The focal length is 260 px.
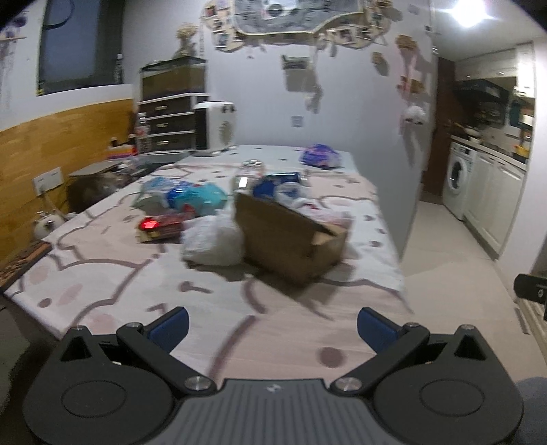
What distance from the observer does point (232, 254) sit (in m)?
0.33

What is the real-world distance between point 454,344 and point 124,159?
135.1cm

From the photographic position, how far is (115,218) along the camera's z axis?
0.48m

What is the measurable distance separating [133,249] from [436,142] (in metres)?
3.54

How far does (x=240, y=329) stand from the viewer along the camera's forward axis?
249mm

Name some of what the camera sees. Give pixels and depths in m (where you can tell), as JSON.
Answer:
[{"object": "pink patterned cover", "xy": [113, 274], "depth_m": 0.316}, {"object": "purple bag", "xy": [320, 156], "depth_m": 0.818}, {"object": "open cardboard box", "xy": [291, 240], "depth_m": 0.280}, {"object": "clear bottle", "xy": [248, 175]}, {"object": "white plastic bag", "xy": [214, 241], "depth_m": 0.327}, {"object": "red packet", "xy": [161, 226], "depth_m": 0.388}]

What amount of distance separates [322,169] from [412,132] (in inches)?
24.89

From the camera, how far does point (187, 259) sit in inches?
13.43

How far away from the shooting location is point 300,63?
37.28 inches

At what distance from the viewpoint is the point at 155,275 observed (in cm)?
32.0

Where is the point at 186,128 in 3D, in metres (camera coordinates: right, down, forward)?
(-0.411, -0.571, 1.061)

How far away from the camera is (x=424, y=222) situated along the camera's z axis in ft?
7.33

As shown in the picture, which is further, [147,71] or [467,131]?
[467,131]

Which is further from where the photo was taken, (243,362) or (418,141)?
(418,141)

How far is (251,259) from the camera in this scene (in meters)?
0.34

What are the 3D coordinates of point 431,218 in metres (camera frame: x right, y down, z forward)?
(1.681, -0.324, 2.315)

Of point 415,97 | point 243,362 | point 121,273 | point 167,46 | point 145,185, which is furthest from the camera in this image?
point 167,46

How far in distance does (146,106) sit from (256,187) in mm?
1010
